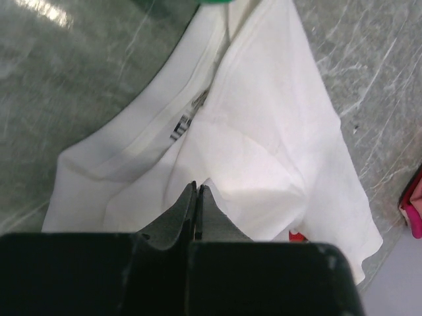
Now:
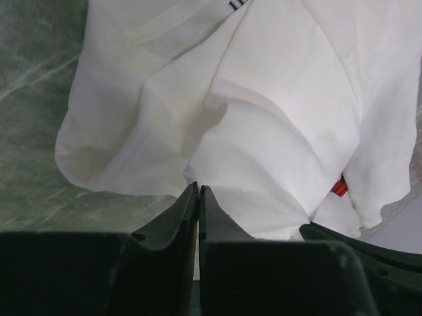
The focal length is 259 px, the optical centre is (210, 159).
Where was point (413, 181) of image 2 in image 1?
[385, 231]
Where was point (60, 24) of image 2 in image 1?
[32, 183]
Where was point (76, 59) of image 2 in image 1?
[46, 203]
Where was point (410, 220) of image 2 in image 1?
[397, 268]
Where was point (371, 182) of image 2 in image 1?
[342, 240]
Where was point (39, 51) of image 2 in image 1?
[14, 205]
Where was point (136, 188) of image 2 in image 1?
hidden
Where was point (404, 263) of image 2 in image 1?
moved
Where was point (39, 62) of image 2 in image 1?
[14, 212]
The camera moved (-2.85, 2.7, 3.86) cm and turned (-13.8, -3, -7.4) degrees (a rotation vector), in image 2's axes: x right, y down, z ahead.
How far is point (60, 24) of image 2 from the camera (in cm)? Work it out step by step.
Same point in image 1: (32, 183)
Lens distortion: small
Without the rotation = (32, 183) rotated by (13.8, 3, 7.4) degrees = (51, 99)
Disparity in y = 99 − 24 = 75 px
Pixels from centre = 99 − 159 = -60 px
Depth = (focal length × move down − pixels from centre × move ahead) / disparity = (259 × 2.7 − (-60) × 3.86) / 75 = (699.3 − (-231.6)) / 75 = 930.9 / 75 = 12.4 cm
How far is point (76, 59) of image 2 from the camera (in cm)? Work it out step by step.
Same point in image 1: (46, 203)
Lens distortion: small
Without the rotation = (46, 203) rotated by (13.8, 3, 7.4) degrees = (65, 120)
Disparity in y = 120 − 59 = 61 px
Pixels from centre = 120 − 159 = -39 px
Depth = (focal length × move down − pixels from centre × move ahead) / disparity = (259 × 2.7 − (-39) × 3.86) / 61 = (699.3 − (-150.54)) / 61 = 849.84 / 61 = 13.9 cm
